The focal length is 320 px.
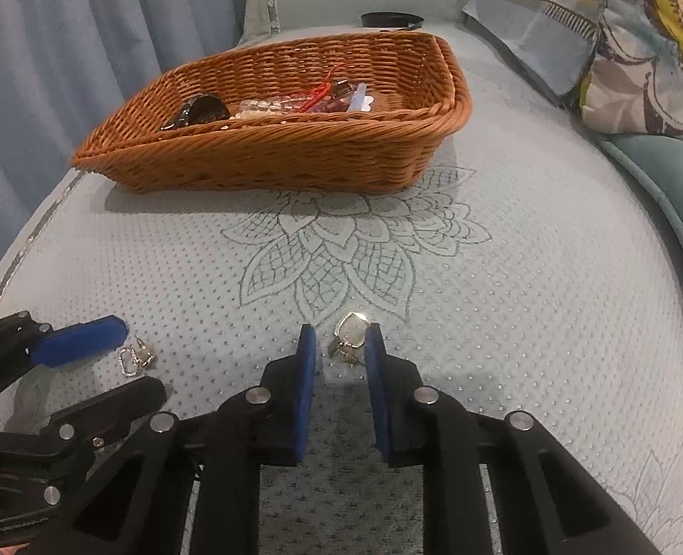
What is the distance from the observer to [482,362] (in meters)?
0.116

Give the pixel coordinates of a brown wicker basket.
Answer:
(292, 148)

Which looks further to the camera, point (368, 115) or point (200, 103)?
point (200, 103)

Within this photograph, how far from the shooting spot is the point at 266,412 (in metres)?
0.075

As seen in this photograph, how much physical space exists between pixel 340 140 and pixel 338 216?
0.054 m

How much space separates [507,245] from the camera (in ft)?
0.496

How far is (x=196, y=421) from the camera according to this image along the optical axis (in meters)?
0.071

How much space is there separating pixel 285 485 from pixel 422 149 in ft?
0.513

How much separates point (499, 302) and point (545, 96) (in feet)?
1.201

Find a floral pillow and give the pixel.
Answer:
(676, 30)

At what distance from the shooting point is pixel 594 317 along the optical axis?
12.2cm

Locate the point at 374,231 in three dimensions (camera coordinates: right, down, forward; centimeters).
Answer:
(1.7, -2.4, 16.3)

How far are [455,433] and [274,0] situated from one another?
117.9 centimetres

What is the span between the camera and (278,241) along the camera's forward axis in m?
0.165

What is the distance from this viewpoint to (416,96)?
0.218 metres

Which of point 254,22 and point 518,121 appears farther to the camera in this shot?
point 254,22

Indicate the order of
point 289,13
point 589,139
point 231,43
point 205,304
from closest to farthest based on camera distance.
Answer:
point 205,304, point 589,139, point 289,13, point 231,43

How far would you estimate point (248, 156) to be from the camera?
0.156 metres

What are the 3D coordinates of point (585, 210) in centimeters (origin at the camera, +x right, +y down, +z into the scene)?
(17.1, -4.4, 16.8)
